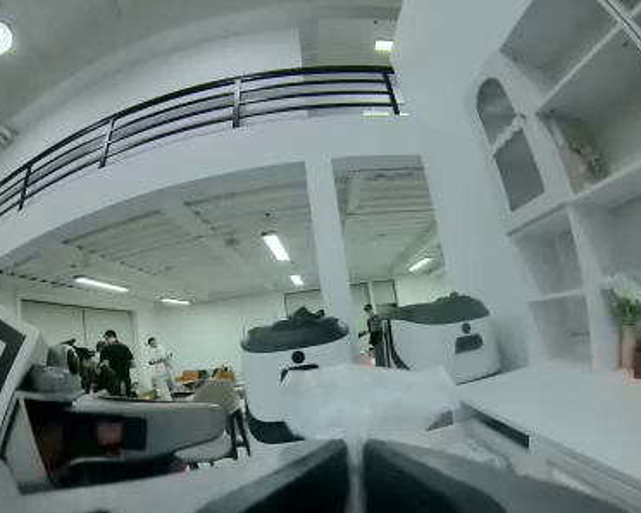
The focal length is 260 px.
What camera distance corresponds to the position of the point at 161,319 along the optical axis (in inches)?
185.52

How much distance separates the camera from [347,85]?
255.4 cm

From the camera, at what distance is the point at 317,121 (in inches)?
85.73

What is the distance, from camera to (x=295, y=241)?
163.10 inches

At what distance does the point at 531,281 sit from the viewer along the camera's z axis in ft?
2.489

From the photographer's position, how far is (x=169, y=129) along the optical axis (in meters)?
2.420

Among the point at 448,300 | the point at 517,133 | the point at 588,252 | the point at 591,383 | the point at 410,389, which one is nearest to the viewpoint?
the point at 410,389

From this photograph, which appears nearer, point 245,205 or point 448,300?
point 448,300

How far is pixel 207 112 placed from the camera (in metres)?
2.438

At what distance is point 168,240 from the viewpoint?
3.415 m

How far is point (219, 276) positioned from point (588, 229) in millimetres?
4881

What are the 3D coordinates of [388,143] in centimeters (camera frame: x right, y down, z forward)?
(53.9, -96.2, 212.9)

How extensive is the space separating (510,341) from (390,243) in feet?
11.306

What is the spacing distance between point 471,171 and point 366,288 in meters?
3.292

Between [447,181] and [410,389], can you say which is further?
[447,181]

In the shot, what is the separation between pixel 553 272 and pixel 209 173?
2.292m

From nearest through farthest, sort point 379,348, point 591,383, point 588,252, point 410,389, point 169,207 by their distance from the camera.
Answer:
point 410,389
point 591,383
point 588,252
point 379,348
point 169,207

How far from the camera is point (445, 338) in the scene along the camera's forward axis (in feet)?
3.374

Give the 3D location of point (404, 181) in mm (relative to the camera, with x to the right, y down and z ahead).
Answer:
(931, -888, 2927)

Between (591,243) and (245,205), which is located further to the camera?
(245,205)

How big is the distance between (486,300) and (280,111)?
7.819 ft

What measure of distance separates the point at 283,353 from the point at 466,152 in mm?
1524

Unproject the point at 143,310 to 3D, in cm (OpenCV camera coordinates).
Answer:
(-353.1, 91.7, 474.1)
